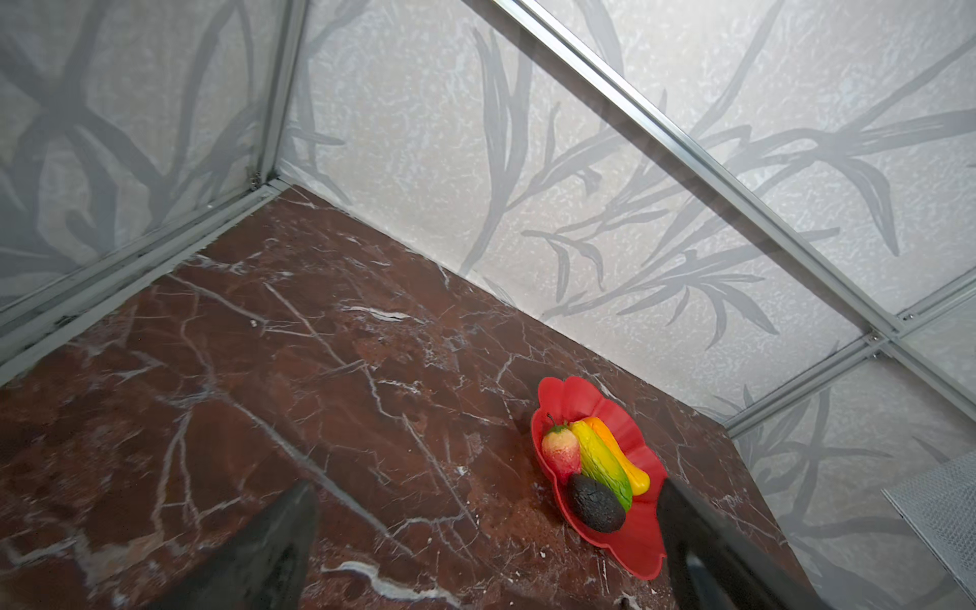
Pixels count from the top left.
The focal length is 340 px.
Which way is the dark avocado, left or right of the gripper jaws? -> right
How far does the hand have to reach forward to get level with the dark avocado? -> 20.5 cm
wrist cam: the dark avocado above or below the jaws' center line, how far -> down 30.1 cm
